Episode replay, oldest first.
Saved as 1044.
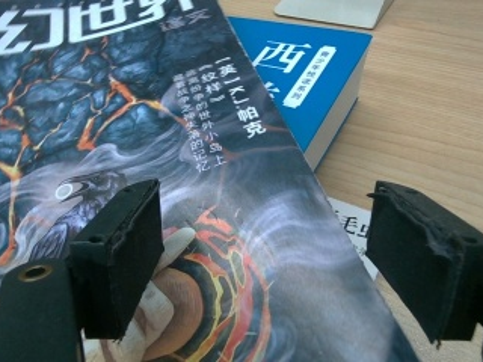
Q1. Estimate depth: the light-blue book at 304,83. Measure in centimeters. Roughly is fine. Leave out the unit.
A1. 15

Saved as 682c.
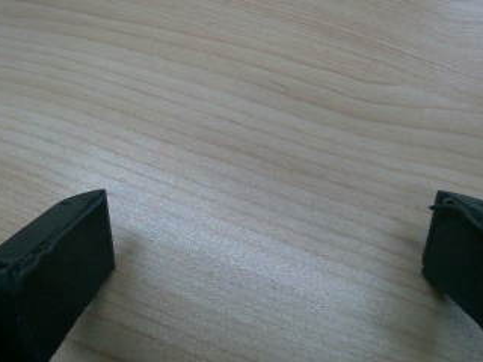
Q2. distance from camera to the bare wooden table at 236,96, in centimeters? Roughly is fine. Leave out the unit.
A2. 12

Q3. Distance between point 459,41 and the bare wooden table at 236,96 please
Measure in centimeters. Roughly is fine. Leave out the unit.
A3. 10

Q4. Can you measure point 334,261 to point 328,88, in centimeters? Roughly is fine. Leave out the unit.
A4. 7

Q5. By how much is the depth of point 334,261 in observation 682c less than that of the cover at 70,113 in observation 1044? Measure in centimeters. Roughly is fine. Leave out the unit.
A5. 5

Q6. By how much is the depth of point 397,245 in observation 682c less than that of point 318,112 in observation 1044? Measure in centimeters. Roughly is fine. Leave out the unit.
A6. 4

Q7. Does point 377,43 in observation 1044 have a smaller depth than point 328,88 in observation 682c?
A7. no

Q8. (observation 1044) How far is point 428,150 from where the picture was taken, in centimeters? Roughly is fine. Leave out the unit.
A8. 17

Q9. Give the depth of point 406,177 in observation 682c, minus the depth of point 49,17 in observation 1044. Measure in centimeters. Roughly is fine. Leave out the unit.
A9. -9

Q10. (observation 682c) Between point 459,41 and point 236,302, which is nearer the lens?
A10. point 236,302

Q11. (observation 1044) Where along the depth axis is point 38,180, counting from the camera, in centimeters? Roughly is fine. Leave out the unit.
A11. 11

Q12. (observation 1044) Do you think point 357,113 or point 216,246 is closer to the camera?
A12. point 216,246

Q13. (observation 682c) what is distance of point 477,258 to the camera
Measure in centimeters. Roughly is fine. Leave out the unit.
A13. 6

